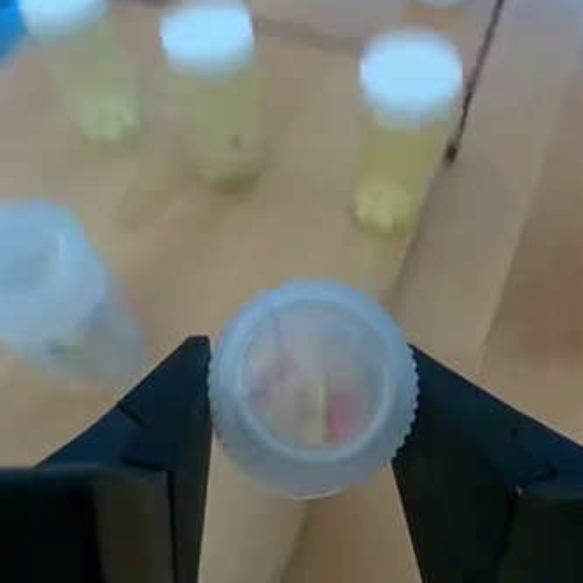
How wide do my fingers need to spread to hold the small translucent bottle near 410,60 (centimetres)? 2.4 centimeters
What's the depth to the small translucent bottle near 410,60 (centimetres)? 14.9 centimeters
